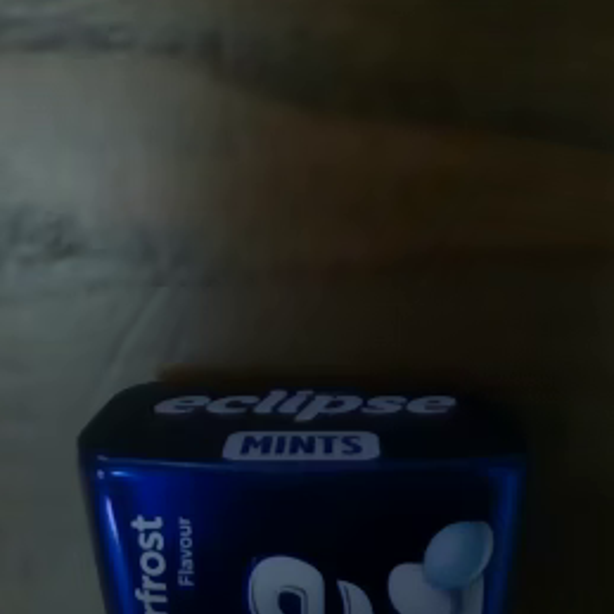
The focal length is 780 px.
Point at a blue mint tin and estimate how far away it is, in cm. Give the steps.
Location: (316, 612)
Edge pixels: (107, 610), (503, 610)
Size in the image = 503 - 107 = 396 px
True size ≈ 3.6 cm
Depth = focal length × true size / size in the image = 780 × 3.6 / 396 = 7.1 cm
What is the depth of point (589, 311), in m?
0.088
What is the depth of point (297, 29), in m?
0.079
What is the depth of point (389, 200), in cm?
8.4
